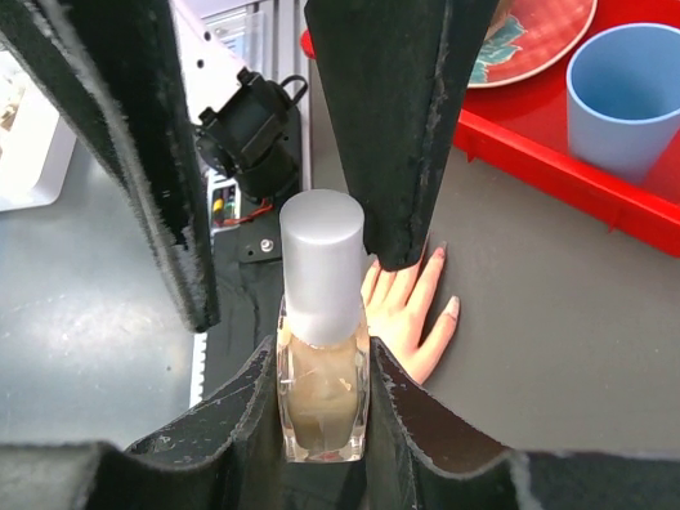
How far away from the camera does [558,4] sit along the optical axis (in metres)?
0.544

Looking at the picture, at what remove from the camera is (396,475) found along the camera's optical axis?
0.249 ft

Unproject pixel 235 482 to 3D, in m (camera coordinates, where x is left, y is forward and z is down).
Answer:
(0.014, 0.063, 0.029)

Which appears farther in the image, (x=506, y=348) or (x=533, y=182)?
(x=533, y=182)

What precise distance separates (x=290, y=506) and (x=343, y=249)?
0.333 meters

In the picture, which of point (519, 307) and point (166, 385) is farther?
point (166, 385)

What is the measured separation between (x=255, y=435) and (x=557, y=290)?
40.4 cm

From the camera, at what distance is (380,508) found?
94 mm

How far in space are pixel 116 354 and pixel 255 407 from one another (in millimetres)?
497

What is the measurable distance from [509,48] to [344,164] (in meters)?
0.508

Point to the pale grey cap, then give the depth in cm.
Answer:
(321, 263), 9.1 cm

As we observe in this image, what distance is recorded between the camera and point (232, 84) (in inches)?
16.80

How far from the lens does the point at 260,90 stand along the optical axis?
1.447ft

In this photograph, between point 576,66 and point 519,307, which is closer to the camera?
point 576,66

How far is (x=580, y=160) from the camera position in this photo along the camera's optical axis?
1.345 ft

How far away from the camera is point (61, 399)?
0.525 m

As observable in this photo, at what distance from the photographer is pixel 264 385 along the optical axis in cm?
10.5

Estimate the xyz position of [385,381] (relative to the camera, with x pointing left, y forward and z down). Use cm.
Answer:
(-1.0, 11.0, 2.8)
